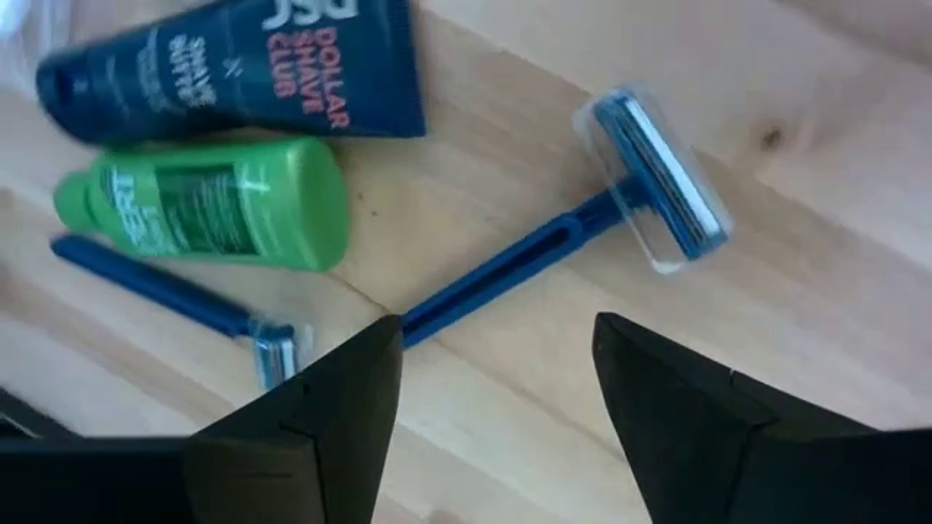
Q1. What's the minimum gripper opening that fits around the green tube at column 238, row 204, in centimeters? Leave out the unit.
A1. 3.3

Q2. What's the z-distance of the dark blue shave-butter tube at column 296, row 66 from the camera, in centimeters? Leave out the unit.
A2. 11.5

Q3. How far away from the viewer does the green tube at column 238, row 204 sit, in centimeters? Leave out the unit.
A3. 12.3

